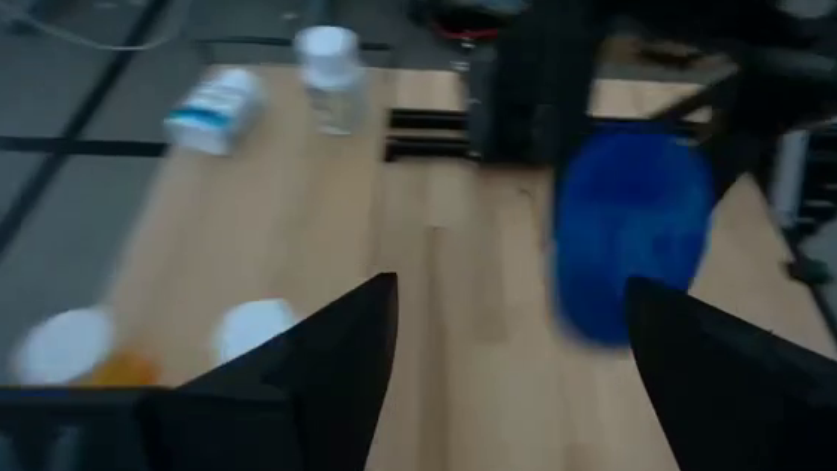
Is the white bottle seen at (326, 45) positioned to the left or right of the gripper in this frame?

Left

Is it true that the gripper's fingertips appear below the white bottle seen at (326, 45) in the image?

Yes

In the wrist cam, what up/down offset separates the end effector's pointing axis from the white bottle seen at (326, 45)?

Up by 5.2 centimeters

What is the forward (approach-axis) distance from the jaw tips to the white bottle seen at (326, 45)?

About 35.3 centimeters

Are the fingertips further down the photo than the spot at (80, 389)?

No

